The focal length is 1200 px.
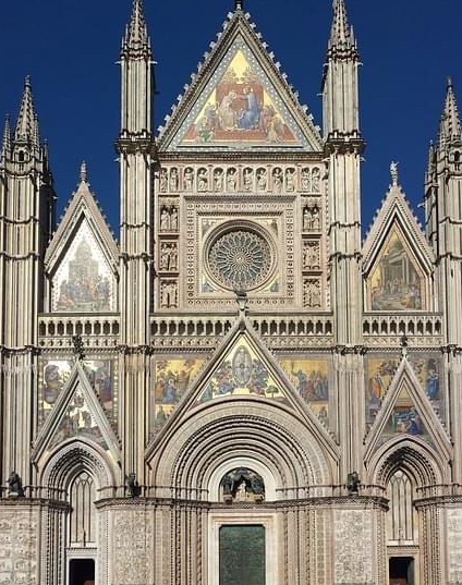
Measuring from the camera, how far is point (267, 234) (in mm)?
43680

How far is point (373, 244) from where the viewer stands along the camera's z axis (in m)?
42.6

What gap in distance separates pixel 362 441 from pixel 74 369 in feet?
33.5

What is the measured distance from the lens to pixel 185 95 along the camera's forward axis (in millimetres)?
44577

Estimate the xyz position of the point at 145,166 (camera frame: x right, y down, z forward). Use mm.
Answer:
(-3086, -4561, 43271)

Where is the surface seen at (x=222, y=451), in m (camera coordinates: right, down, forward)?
(-0.29, 5.60, 41.99)

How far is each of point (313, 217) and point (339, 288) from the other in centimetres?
338

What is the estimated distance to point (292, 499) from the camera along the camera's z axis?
41.2 m

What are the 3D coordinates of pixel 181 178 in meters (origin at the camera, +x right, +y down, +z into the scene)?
(-1.83, -4.22, 44.16)

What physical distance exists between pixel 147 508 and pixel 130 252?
29.4 feet

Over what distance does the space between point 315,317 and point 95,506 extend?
10094 mm

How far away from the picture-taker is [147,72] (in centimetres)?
4407

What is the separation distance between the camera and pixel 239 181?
44.1 metres

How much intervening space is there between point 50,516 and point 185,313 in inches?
331

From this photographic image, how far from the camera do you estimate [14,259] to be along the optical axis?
42.2m

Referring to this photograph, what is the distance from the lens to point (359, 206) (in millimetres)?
42779

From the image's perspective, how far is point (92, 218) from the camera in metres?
43.1

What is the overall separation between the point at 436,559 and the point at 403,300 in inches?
358
